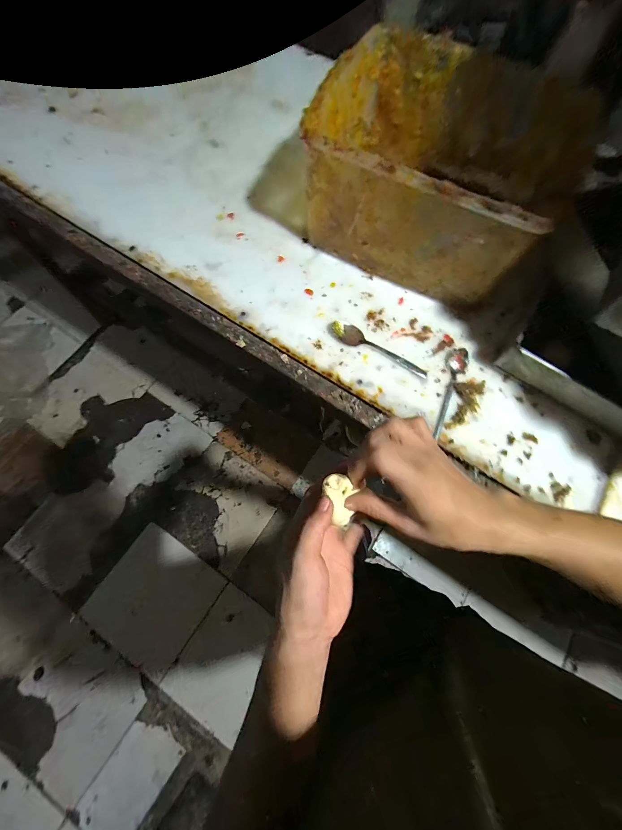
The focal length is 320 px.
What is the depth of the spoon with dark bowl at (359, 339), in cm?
51.8
